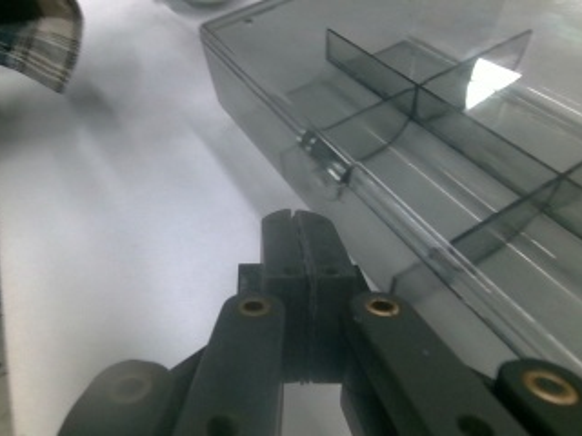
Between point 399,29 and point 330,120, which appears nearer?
point 330,120

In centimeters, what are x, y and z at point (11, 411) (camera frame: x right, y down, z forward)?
(-8.9, 6.2, 11.7)

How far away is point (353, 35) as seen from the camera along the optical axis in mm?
196

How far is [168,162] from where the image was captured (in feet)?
0.588

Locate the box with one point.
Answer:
(464, 117)

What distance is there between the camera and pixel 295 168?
0.447 feet

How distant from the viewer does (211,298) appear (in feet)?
0.442

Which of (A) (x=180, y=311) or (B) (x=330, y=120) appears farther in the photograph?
(B) (x=330, y=120)

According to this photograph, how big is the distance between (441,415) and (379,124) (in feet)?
0.471

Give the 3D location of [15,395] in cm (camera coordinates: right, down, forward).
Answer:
(-8.9, 5.8, 12.0)

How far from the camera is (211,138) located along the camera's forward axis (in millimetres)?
186

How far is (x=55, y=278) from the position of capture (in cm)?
14.6

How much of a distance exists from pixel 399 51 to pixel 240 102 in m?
0.103

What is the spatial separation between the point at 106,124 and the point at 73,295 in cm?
10.2

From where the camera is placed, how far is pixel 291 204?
0.157 m

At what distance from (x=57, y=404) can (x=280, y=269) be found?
94 mm

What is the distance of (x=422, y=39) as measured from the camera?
0.215 m

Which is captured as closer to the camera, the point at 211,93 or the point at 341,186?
the point at 341,186
